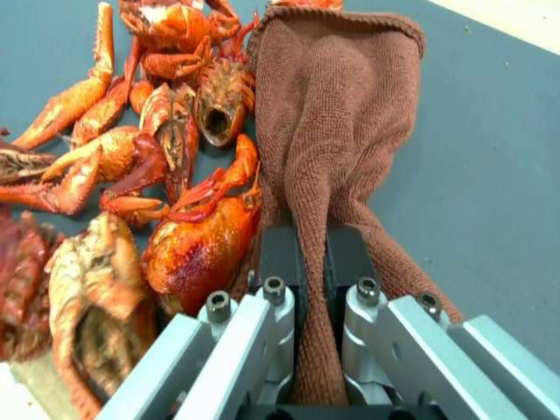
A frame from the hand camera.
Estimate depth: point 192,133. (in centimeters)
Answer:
It's 16.0 cm away.
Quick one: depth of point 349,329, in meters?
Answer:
0.088 m or so.
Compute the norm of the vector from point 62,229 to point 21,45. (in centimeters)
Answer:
approx 10.8 cm
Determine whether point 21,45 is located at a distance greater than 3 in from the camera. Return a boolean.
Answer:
true
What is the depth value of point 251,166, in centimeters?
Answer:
It's about 15.1 cm away.
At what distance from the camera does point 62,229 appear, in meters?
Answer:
Roughly 0.147 m.
